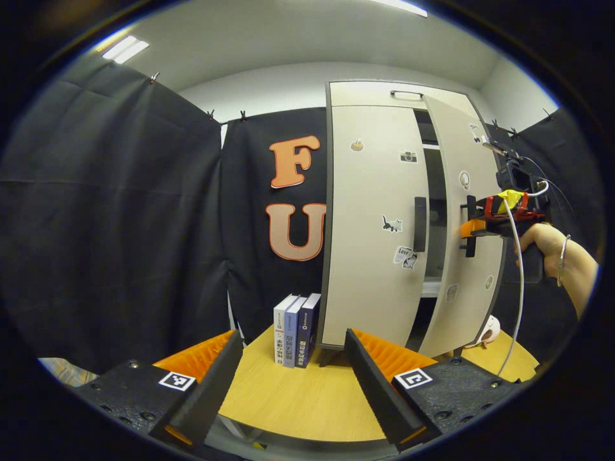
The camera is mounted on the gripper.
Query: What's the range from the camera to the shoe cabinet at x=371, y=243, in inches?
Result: 20.1 in
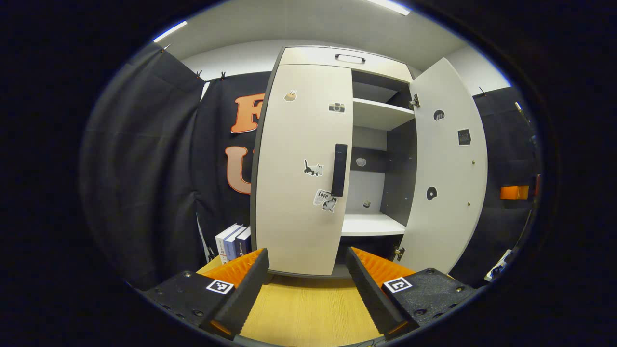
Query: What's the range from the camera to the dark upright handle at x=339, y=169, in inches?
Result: 14.9 in
